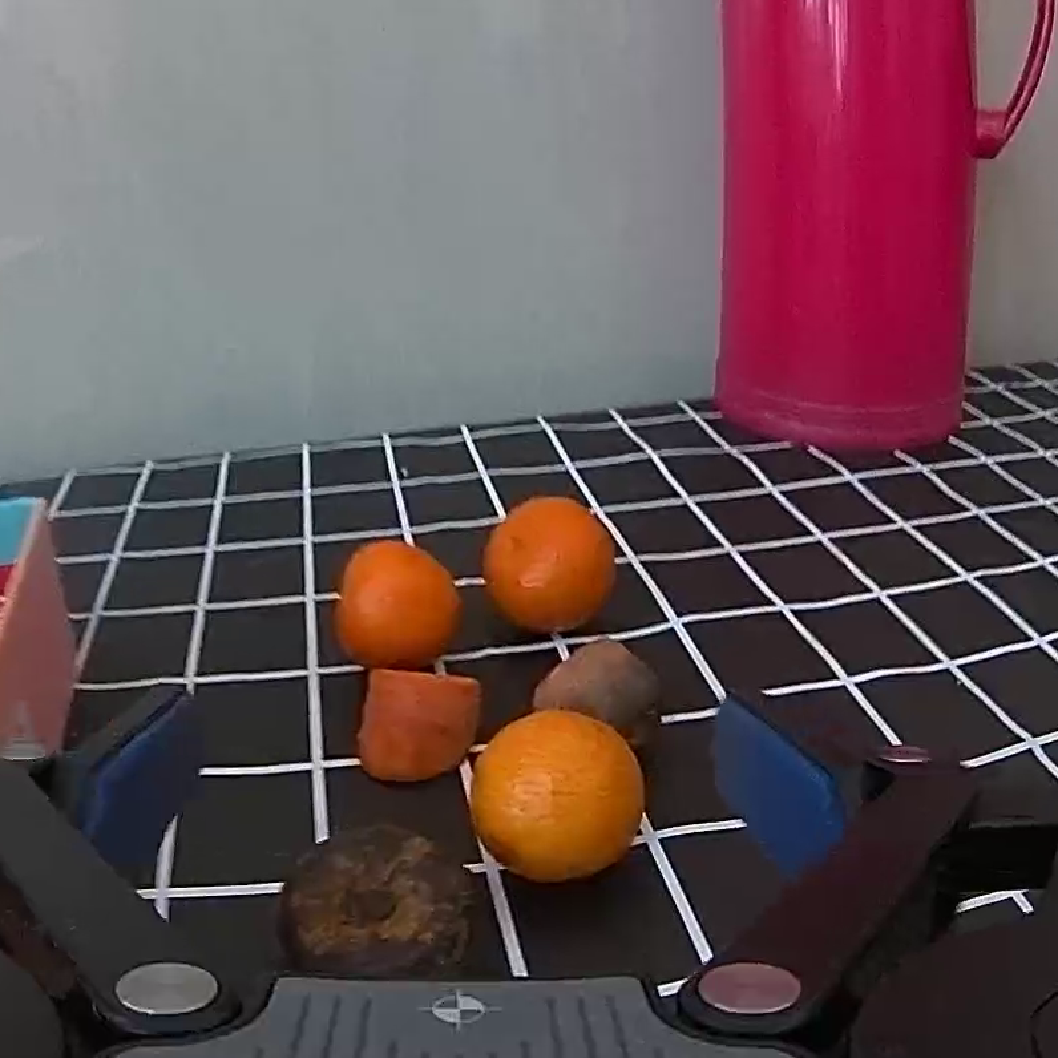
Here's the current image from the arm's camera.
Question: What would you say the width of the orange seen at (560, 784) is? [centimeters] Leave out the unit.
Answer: 3.8

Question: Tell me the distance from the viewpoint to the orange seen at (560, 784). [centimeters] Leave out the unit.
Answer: 20.0

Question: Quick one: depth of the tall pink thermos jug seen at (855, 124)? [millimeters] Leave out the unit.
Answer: 406

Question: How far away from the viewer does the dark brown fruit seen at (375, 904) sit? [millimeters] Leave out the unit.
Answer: 180

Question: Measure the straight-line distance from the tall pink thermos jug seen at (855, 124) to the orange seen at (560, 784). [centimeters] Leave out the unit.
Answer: 34.1

